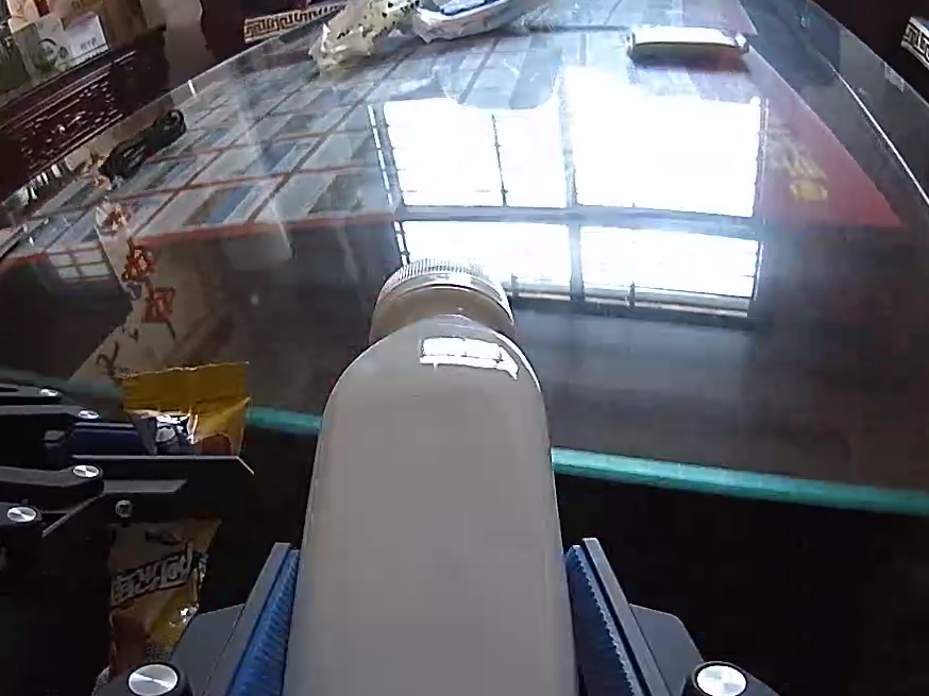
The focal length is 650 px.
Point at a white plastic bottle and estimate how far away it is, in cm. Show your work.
Location: (434, 531)
Opposite edges: (303, 534), (560, 534)
Span in pixels = 560 - 303 = 257 px
Actual span ≈ 4.5 cm
Distance = focal length * actual span / span in pixels = 650 * 4.5 / 257 = 11.4 cm
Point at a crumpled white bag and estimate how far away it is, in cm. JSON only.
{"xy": [365, 21], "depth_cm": 71.2}
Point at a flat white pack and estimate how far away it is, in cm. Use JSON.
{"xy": [683, 45], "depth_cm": 55.2}
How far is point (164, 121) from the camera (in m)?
0.591
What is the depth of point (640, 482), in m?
0.208
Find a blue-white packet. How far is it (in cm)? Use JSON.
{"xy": [487, 5], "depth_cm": 72.8}
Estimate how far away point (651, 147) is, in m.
0.403
